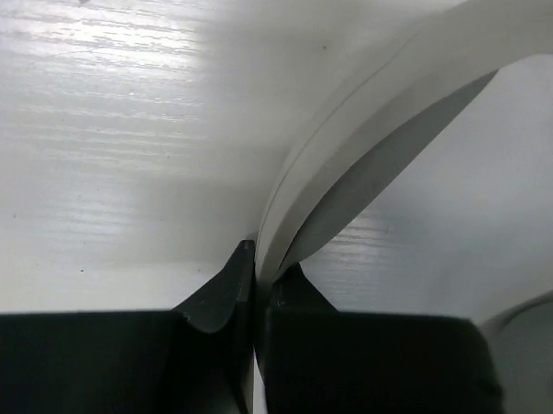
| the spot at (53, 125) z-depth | 12.5 centimeters. |
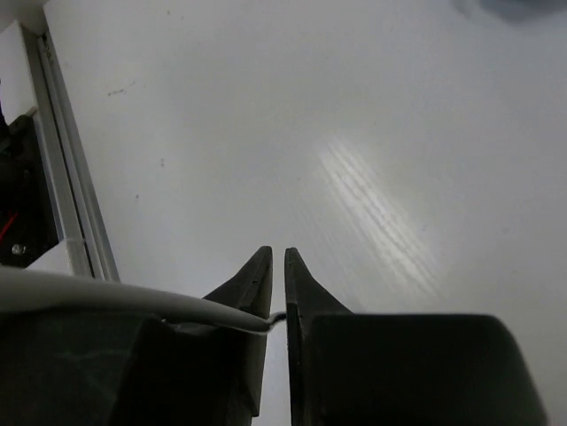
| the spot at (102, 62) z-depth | 41.3 centimeters. |
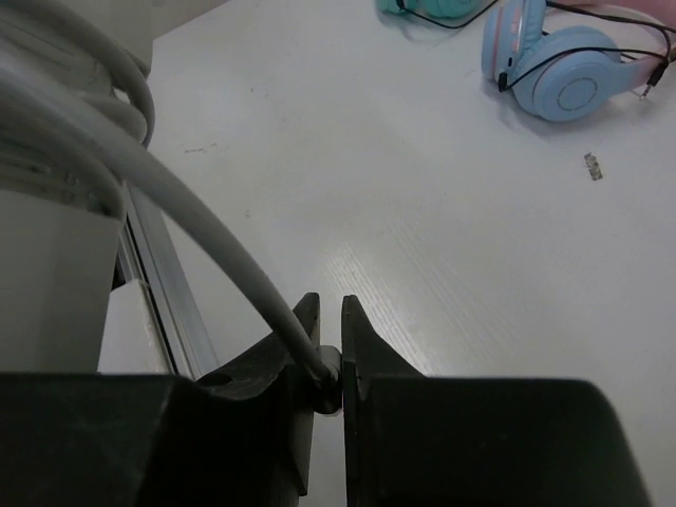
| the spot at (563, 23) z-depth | 46.8 centimeters. |
